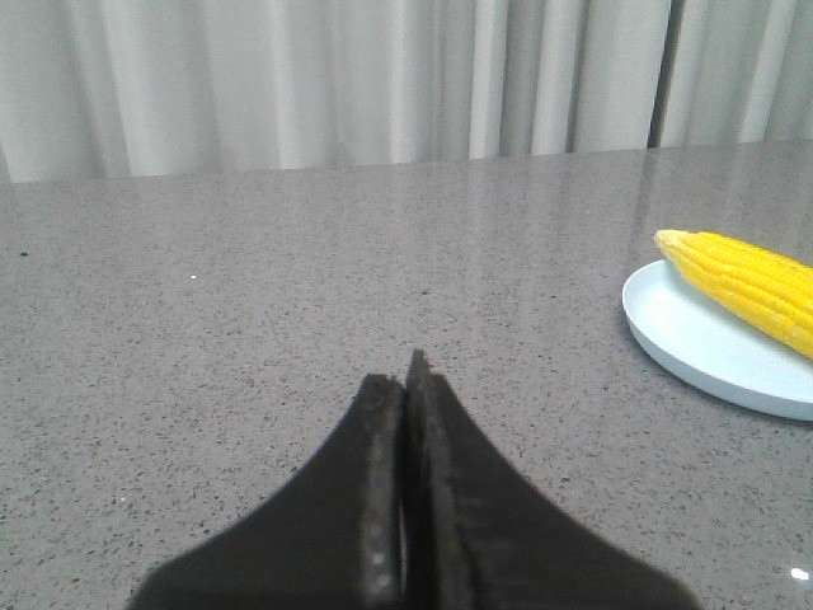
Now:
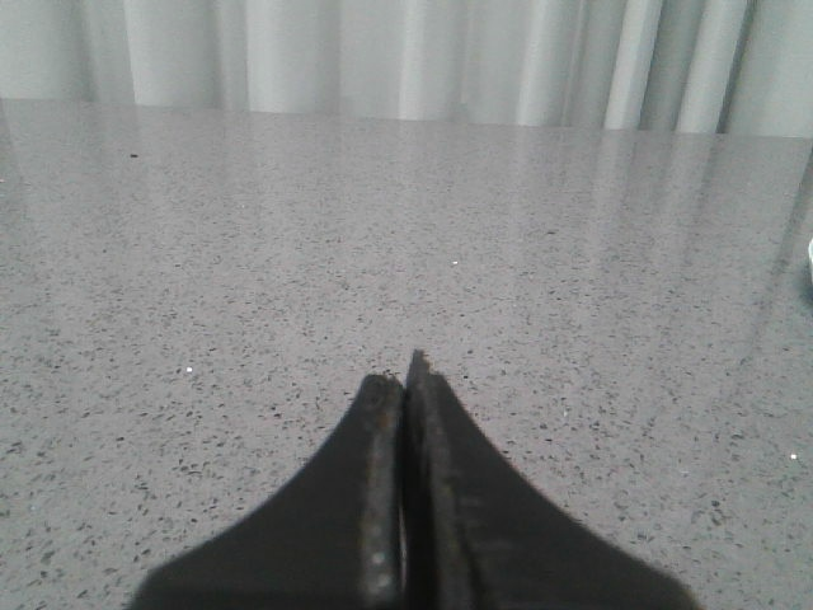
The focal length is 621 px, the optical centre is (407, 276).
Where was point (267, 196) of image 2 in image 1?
[166, 287]
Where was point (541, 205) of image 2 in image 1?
[417, 260]
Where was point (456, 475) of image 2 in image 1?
on the gripper
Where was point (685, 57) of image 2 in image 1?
[530, 88]
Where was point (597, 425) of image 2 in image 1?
hidden
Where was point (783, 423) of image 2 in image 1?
[600, 460]
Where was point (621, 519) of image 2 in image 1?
hidden
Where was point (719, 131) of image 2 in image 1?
[568, 150]
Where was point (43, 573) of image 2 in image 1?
out of view
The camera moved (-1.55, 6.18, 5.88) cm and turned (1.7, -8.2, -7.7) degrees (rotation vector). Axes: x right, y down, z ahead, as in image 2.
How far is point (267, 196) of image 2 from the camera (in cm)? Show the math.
In image 1: (166, 287)
Lens distortion: small
With the camera's turn undone = (166, 287) rotated by (-1.7, 8.2, 7.7) degrees = (263, 279)
Shift in y = 279 − 196 = 83 px
Pixels from centre = 279 − 276 = 3 px
Depth = (focal length × move down − pixels from centre × move ahead) / shift = (621 × 6.18 − 3 × 5.88) / 83 = (3837.78 − 17.64) / 83 = 3820.14 / 83 = 46.0 cm
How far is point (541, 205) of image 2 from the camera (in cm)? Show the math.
In image 1: (417, 260)
Lens distortion: small
With the camera's turn undone = (417, 260) rotated by (-1.7, 8.2, 7.7) degrees = (507, 286)
Shift in y = 286 − 205 = 81 px
Pixels from centre = 286 − 276 = 10 px
Depth = (focal length × move down − pixels from centre × move ahead) / shift = (621 × 6.18 − 10 × 5.88) / 81 = (3837.78 − 58.8) / 81 = 3778.98 / 81 = 46.7 cm
